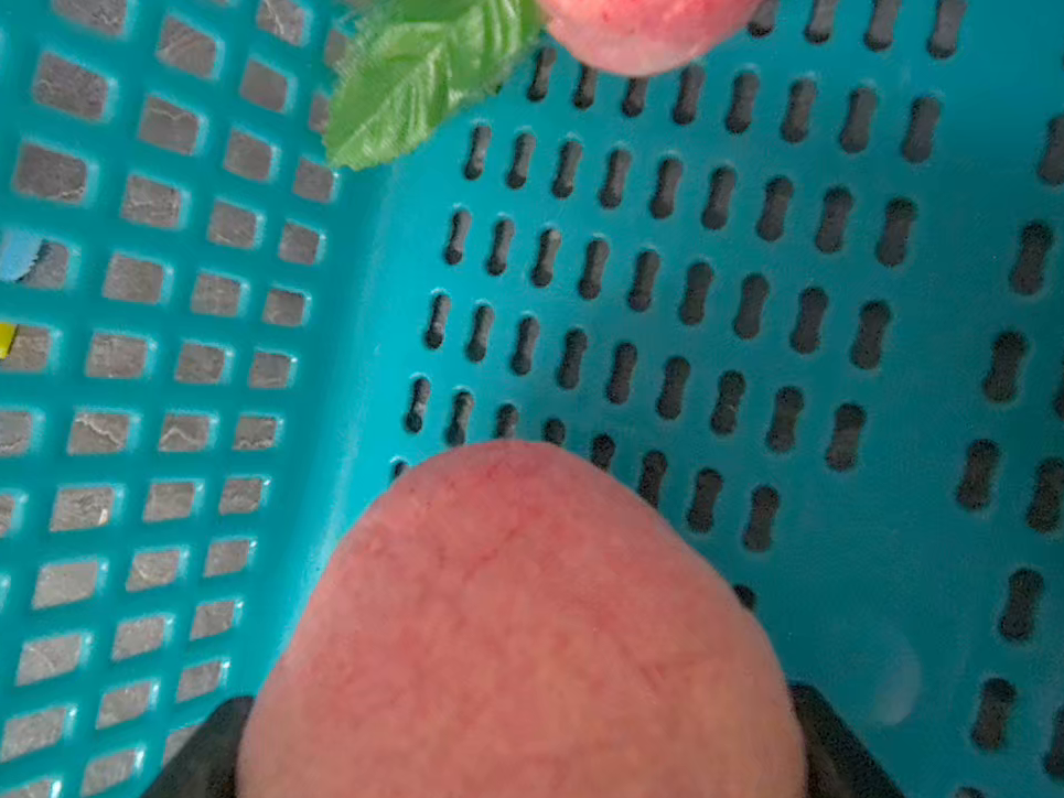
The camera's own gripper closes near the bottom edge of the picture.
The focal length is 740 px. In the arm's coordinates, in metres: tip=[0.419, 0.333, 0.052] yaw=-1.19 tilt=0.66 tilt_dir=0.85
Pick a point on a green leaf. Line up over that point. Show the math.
Green leaf: pixel (434, 53)
Spot straight below the gripper: (520, 760)
Offset right in the image ≈ -0.017 m
Offset up in the image ≈ 0.094 m
Image right, in the arm's axes = (cos(yaw), sin(yaw)) = (cos(-1.19), sin(-1.19)) = (0.372, -0.928)
Image up, in the arm's axes = (-sin(yaw), cos(yaw)) = (0.928, 0.372)
Move = offset right · image right + offset up · image up = -0.017 · (0.372, -0.928) + 0.094 · (0.928, 0.372) = (0.081, 0.051) m
Goal = tip + move = (0.419, 0.333) + (0.081, 0.051) = (0.500, 0.384) m
Length of the move = √(0.081² + 0.051²) = 0.096 m
Already lined up (within 0.02 m)? 0.096 ≥ 0.02, so no
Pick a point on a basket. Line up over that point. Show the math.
Basket: pixel (616, 273)
Spot straight below the gripper: (520, 760)
Offset right in the image ≈ 0.007 m
Offset up in the image ≈ 0.065 m
Image right, in the arm's axes = (cos(yaw), sin(yaw)) = (cos(-1.19), sin(-1.19)) = (0.372, -0.928)
Image up, in the arm's axes = (-sin(yaw), cos(yaw)) = (0.928, 0.372)
Move = offset right · image right + offset up · image up = 0.007 · (0.372, -0.928) + 0.065 · (0.928, 0.372) = (0.063, 0.018) m
Goal = tip + move = (0.419, 0.333) + (0.063, 0.018) = (0.482, 0.351) m
Length of the move = √(0.063² + 0.018²) = 0.066 m
Already lined up (within 0.02 m)? 0.066 ≥ 0.02, so no
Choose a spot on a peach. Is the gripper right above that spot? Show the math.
Peach: pixel (512, 615)
Spot straight below the gripper: (520, 760)
Offset right in the image ≈ 0.007 m
Offset up in the image ≈ 0.022 m
Image right, in the arm's axes = (cos(yaw), sin(yaw)) = (cos(-1.19), sin(-1.19)) = (0.372, -0.928)
Image up, in the arm's axes = (-sin(yaw), cos(yaw)) = (0.928, 0.372)
Move = offset right · image right + offset up · image up = 0.007 · (0.372, -0.928) + 0.022 · (0.928, 0.372) = (0.023, 0.002) m
Goal = tip + move = (0.419, 0.333) + (0.023, 0.002) = (0.442, 0.335) m
Length of the move = √(0.023² + 0.002²) = 0.023 m
Lined up (within 0.02 m)? 0.023 ≥ 0.02, so no
